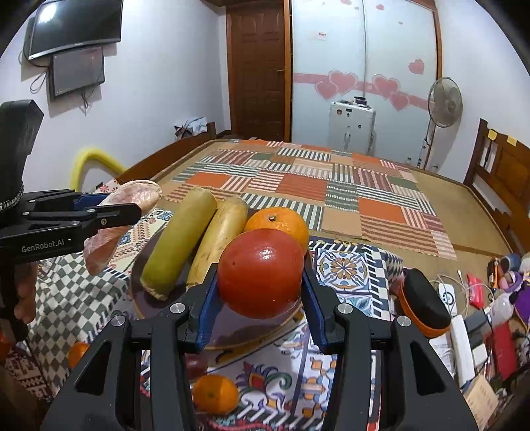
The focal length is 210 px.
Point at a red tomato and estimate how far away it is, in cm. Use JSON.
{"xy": [260, 272], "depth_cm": 9.0}
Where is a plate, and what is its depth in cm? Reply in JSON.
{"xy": [232, 328], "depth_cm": 15.2}
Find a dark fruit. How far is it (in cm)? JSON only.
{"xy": [195, 364], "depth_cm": 12.5}
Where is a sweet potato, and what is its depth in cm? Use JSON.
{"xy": [132, 199], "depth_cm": 16.0}
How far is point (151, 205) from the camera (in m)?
0.17
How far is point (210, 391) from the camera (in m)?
0.10
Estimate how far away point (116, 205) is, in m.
0.14
